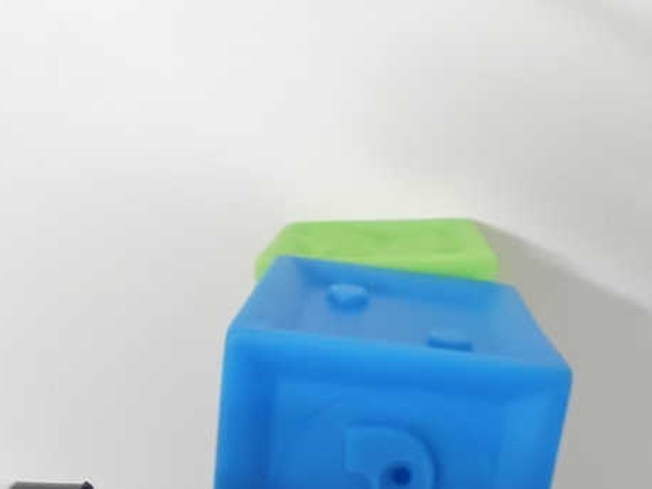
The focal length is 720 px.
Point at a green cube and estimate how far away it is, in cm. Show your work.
Pixel: (384, 248)
Endpoints: (267, 249), (491, 249)
Apparent size = 491 - 267 = 224 px
Actual size ≈ 5.4 cm
Depth = focal length · actual size / apparent size = 720 · 5.4 / 224 = 17.4 cm
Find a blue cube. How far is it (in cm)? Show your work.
Pixel: (394, 401)
Endpoints: (219, 435), (552, 470)
Apparent size = √((552 - 219)² + (470 - 435)²) = 335 px
Actual size ≈ 5.2 cm
Depth = focal length · actual size / apparent size = 720 · 5.2 / 335 = 11.2 cm
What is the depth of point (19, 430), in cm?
21.7
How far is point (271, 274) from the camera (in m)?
0.138
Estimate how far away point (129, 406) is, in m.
0.215
